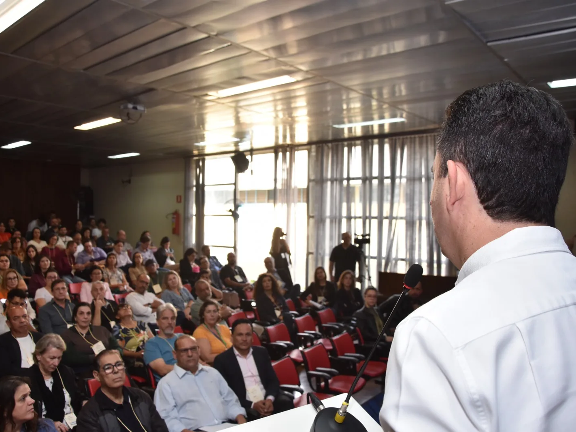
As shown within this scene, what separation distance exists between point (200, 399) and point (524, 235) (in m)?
3.36

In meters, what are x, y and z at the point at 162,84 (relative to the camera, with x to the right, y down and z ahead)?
(-1.47, -1.54, 5.49)

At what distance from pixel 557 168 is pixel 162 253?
33.5 ft

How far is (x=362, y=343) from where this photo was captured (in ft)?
19.1

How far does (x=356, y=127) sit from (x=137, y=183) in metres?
8.16

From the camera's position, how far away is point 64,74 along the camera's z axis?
16.8 feet

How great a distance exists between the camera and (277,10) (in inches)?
135

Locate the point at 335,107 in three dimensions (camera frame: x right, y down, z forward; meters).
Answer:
(0.66, -1.52, 6.60)

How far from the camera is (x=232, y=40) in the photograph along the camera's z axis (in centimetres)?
403

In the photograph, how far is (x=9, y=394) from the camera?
2.64m

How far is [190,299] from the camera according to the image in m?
7.18

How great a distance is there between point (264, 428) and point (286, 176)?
980cm

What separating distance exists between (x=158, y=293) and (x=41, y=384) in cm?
403

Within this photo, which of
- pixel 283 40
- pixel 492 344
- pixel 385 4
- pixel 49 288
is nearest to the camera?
pixel 492 344

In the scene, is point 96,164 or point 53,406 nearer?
point 53,406

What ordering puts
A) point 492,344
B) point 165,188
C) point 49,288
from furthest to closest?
point 165,188 > point 49,288 > point 492,344

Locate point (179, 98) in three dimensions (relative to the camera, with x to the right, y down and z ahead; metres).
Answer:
(-1.43, -1.55, 6.15)

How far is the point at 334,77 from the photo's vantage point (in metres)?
5.12

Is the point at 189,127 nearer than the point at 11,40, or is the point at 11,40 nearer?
the point at 11,40

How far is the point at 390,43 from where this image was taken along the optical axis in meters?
4.10

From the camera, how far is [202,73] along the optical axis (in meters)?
5.03

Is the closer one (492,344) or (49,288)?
(492,344)

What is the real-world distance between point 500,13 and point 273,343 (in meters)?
3.94
